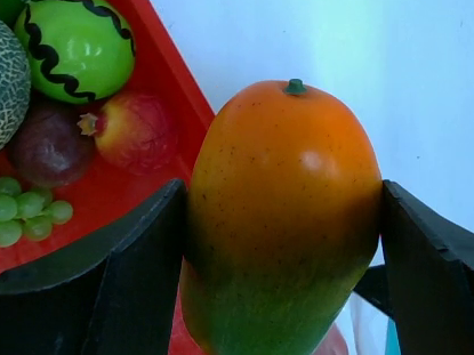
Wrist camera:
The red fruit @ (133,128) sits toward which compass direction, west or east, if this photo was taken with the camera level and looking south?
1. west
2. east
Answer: 2
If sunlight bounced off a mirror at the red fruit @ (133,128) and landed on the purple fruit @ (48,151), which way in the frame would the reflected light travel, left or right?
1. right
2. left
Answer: 2
